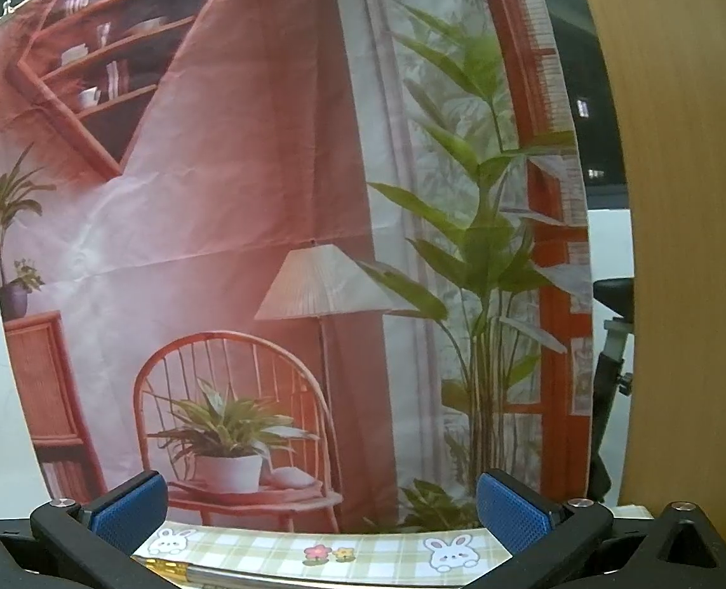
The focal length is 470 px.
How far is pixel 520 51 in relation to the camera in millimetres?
752

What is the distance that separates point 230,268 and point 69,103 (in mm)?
531

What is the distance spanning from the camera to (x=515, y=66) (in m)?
0.76

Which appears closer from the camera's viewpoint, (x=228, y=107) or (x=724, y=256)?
(x=724, y=256)

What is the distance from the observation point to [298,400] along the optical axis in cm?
84.7

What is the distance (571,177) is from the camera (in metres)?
0.77

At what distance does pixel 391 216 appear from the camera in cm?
79.9

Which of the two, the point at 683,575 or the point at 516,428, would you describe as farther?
the point at 516,428

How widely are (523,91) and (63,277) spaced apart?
0.96m

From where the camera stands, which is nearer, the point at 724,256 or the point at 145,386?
the point at 724,256

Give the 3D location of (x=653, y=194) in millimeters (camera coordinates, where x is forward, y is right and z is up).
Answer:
(579, 415, 156)

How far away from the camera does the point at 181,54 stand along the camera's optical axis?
777 mm

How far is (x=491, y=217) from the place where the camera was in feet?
2.60

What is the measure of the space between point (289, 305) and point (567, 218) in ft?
1.69

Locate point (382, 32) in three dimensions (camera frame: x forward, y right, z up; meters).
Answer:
(0.758, 0.042, 0.471)

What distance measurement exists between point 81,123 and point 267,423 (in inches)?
28.64

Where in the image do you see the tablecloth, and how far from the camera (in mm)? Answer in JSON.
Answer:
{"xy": [383, 550], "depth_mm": 626}

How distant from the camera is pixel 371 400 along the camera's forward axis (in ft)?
2.76
